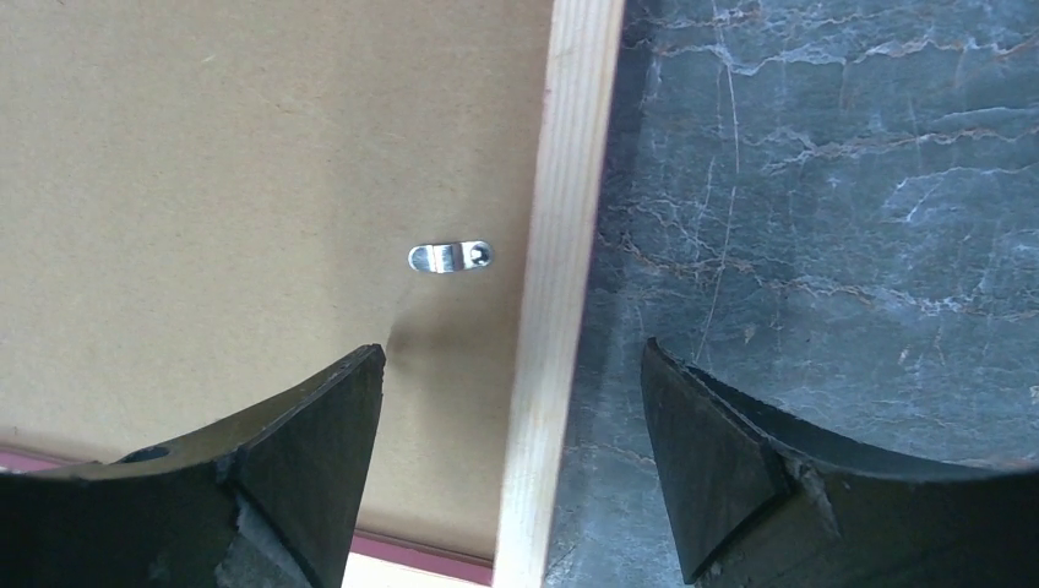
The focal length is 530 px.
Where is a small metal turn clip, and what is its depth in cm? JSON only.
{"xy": [445, 257], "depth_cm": 15.4}
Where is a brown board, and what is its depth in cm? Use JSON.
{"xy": [250, 143], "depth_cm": 15.7}
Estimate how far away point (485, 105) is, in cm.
14.2
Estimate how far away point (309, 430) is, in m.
0.096
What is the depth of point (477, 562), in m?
0.180
